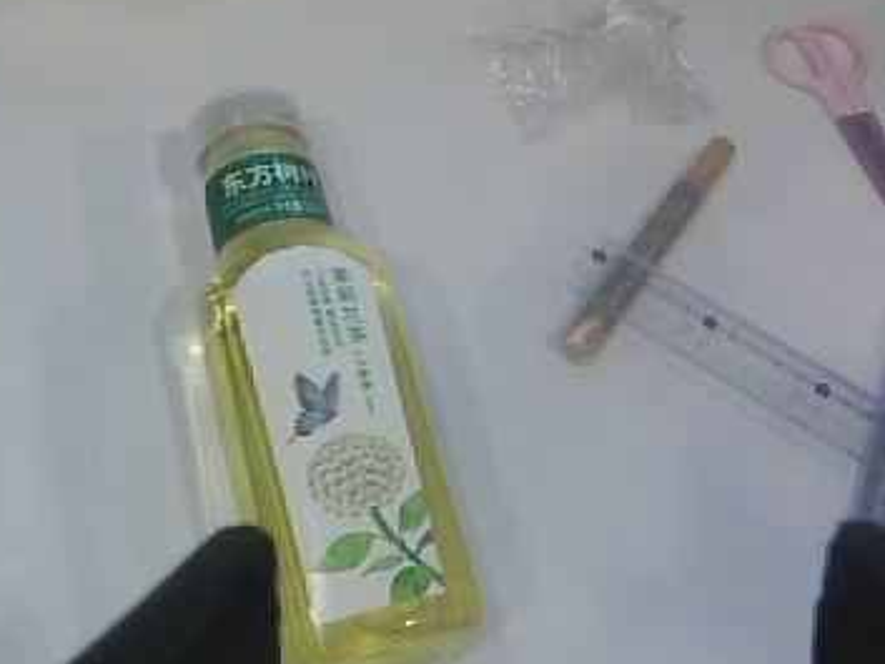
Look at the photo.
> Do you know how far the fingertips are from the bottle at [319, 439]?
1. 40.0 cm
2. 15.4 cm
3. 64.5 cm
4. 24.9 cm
4. 24.9 cm
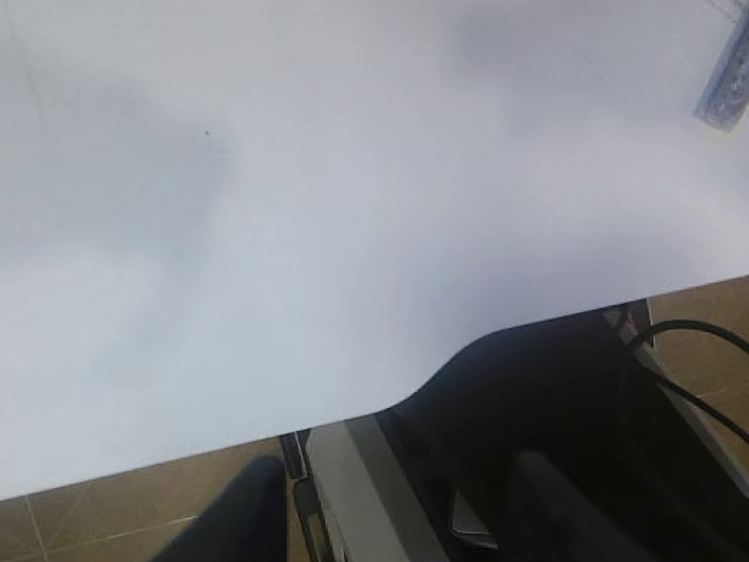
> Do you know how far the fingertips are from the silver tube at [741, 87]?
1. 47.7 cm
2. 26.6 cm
2. 26.6 cm
